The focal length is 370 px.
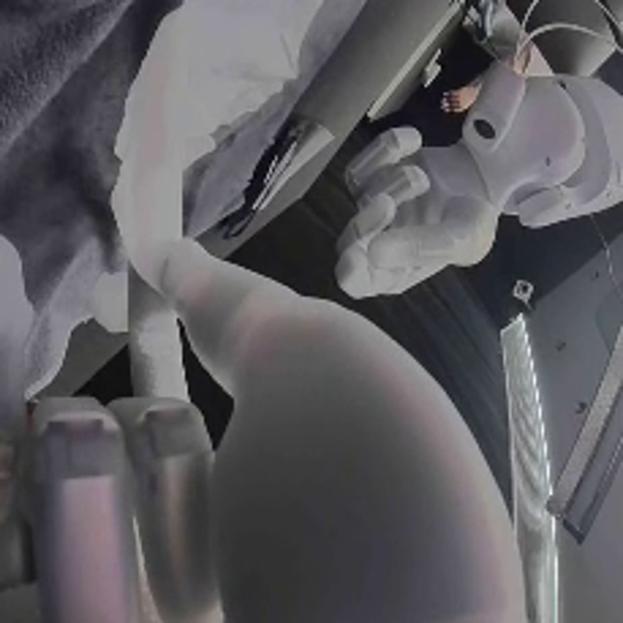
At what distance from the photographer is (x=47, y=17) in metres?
0.066

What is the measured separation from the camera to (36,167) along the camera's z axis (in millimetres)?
99

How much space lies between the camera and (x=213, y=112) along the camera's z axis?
195 mm

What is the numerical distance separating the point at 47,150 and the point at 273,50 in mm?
144

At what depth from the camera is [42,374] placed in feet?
0.564

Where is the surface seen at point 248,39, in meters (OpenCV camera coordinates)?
(-0.027, -0.112, 0.169)

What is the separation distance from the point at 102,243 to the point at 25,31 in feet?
0.403

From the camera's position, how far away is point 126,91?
11.9cm

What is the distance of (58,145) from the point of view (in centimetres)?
10.3

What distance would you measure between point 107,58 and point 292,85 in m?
0.191

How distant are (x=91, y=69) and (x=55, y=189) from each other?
43 mm

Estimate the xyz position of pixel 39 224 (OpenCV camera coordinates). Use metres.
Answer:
(-0.106, -0.031, 0.118)

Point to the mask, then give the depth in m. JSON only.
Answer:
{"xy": [216, 80], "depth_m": 0.174}

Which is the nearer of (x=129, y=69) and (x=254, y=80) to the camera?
(x=129, y=69)

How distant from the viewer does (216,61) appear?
160mm

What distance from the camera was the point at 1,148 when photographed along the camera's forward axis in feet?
0.230
